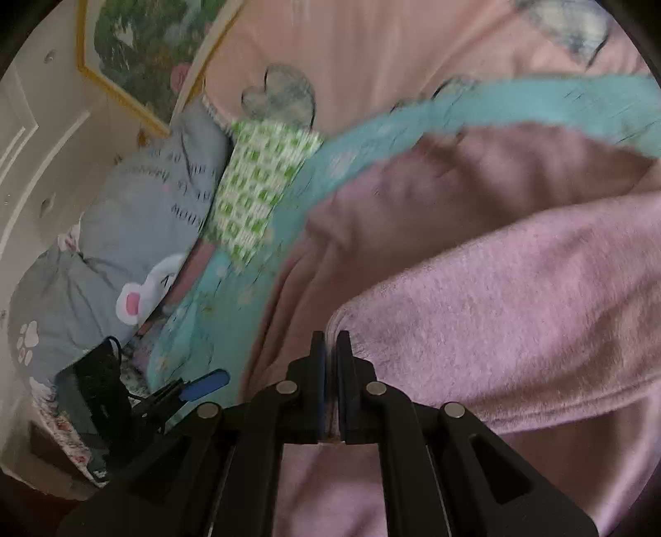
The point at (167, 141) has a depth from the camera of 22.3 in.
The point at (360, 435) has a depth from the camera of 2.5 in.
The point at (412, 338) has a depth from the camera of 5.1 in.
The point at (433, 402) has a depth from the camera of 4.6 in.
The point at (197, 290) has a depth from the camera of 23.3 in.
